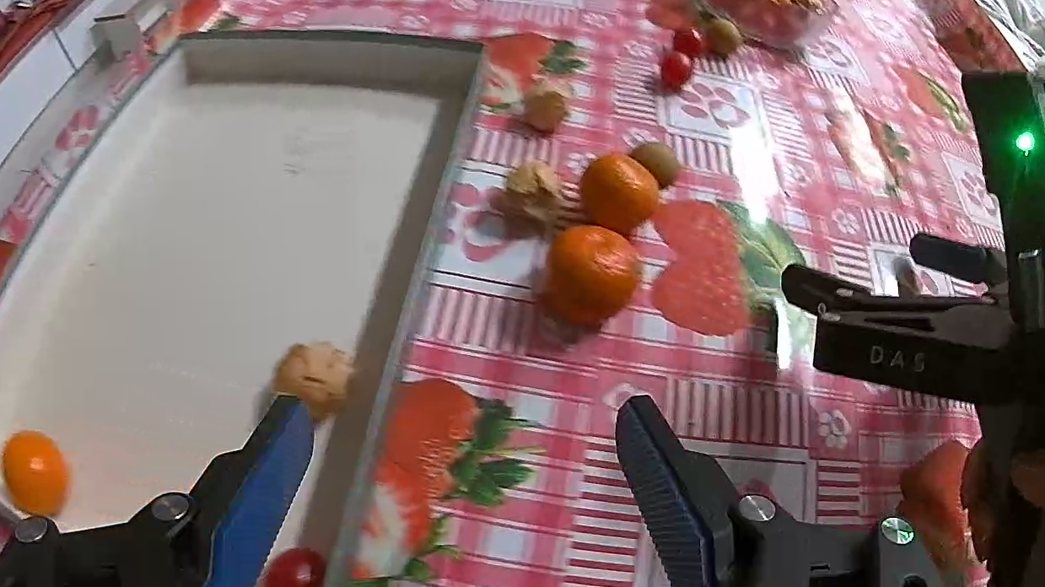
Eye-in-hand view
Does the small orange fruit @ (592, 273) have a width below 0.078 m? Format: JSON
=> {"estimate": true}
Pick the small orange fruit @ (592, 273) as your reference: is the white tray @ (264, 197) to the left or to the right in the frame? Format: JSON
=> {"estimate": "left"}
